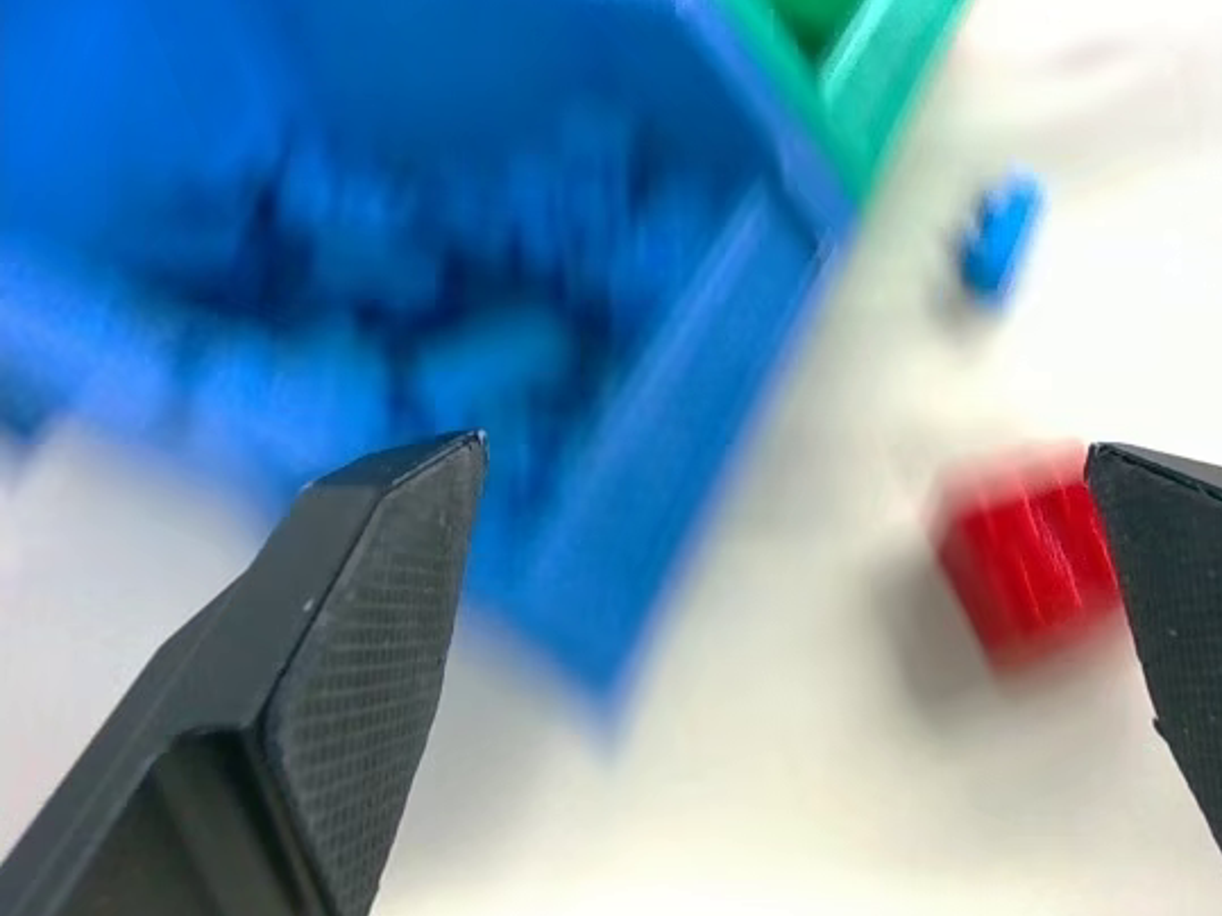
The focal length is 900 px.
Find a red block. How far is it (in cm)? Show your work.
Pixel: (1025, 556)
Edge pixels: (999, 477), (1056, 647)
Span in pixels = sqrt((1056 - 999)^2 + (647 - 477)^2) = 179 px
True span ≈ 3.5 cm
Distance from the camera = focal length * true span / span in pixels = 900 * 3.5 / 179 = 17.6 cm
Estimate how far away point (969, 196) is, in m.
0.249
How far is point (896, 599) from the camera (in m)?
0.180
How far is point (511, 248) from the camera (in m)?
0.202
